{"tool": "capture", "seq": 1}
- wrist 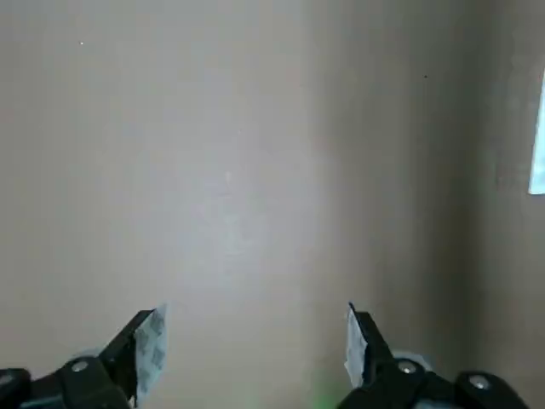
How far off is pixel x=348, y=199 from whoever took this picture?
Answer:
0.564 m.
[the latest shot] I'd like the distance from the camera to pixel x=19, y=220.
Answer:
0.600 m.
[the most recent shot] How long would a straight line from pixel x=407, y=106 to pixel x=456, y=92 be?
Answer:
0.078 m.
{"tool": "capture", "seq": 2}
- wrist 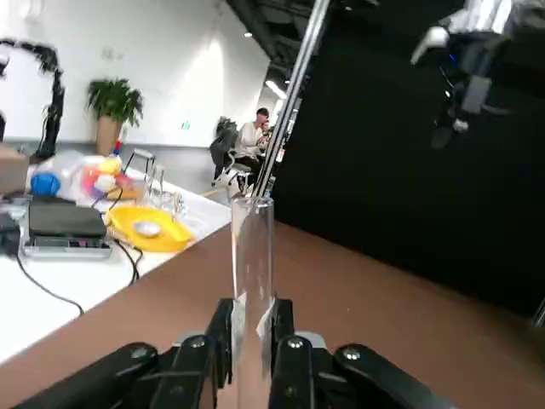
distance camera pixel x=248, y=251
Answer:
0.140 m.
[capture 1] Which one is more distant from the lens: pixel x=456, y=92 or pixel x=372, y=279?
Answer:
Pixel x=372, y=279.
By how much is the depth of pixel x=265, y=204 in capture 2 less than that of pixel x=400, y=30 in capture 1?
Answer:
0.363 m.
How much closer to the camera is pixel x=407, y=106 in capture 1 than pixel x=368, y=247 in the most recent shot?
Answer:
0.769 m.
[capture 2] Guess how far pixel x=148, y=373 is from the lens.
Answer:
0.099 m.
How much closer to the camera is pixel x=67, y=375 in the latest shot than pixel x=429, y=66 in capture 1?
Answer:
0.125 m.
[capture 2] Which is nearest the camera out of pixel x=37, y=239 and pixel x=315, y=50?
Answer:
Pixel x=37, y=239.
